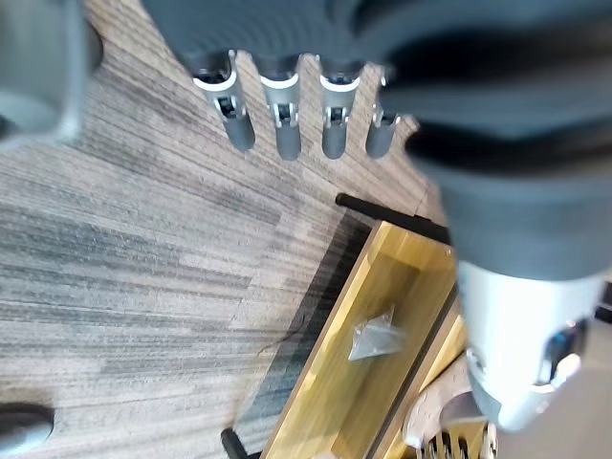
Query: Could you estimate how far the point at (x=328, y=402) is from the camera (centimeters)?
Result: Approximately 63.5 cm
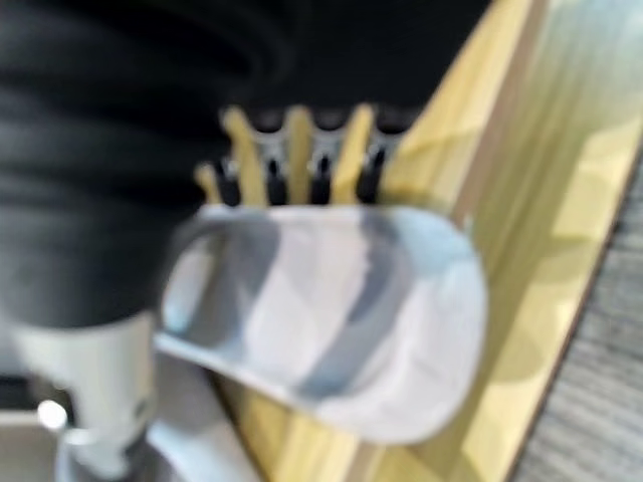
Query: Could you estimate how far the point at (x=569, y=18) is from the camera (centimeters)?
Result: Approximately 31.6 cm
